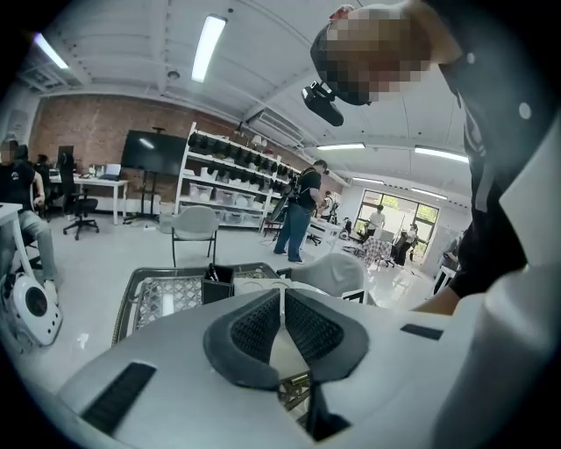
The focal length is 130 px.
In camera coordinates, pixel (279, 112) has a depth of 2.13 metres.
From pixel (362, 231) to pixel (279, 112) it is 5.16 metres.
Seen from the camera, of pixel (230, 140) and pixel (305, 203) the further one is pixel (230, 140).
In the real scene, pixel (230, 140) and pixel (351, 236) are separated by 5.67 metres, point to point.
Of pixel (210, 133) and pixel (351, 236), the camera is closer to pixel (210, 133).
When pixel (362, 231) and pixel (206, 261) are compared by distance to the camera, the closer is pixel (206, 261).
